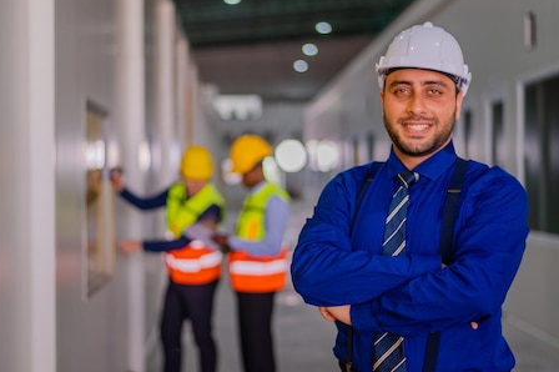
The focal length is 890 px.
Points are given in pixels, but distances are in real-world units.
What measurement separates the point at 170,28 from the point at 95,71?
5186 mm

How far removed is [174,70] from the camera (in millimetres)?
10696

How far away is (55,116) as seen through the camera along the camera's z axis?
10.9 feet

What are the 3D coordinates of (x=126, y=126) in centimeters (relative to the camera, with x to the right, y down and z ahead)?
(-103, -40, 597)

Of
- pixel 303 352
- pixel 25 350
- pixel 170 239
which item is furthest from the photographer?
pixel 303 352

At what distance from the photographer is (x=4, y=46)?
2.93 m

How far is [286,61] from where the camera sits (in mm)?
21727

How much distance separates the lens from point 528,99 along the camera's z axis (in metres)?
7.94

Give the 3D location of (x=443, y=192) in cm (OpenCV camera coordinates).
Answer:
(37, 2, 205)

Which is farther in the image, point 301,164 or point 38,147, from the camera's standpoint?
point 301,164

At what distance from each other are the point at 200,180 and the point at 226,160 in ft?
111

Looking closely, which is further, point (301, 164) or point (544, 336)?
point (301, 164)

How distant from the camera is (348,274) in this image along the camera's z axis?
6.58 feet

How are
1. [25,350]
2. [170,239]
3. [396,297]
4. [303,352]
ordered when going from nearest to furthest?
[396,297] → [25,350] → [170,239] → [303,352]

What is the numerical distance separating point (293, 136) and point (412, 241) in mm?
35617

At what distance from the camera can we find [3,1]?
291 centimetres

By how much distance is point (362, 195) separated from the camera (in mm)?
2163

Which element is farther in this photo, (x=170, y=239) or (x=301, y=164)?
(x=301, y=164)

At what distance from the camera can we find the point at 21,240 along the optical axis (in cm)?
315

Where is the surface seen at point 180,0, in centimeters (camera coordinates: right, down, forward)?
(-159, -297, 1425)

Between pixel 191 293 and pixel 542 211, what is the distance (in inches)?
152

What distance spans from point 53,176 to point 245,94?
3028 cm

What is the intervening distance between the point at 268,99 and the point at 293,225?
13.7 metres
